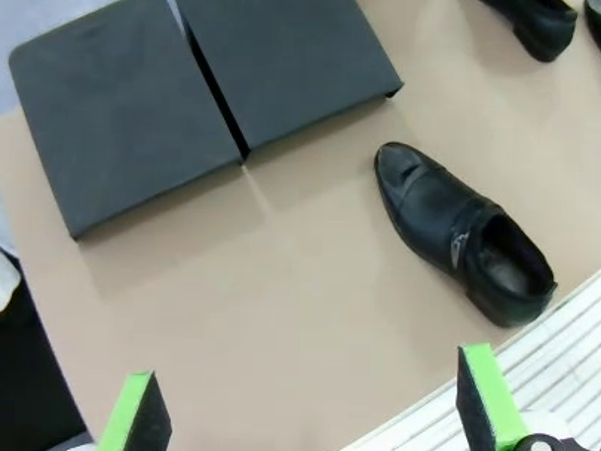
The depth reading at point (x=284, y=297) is 610 millimeters.
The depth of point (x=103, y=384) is 562 millimeters.
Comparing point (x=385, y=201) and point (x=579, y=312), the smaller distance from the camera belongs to point (x=385, y=201).
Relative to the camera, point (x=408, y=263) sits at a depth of 631 millimeters.
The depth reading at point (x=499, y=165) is 685 millimeters.
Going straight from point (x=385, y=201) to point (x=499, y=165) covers 175 millimeters.
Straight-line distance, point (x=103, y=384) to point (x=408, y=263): 382 millimeters.
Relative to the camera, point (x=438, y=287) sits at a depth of 622 millimeters.
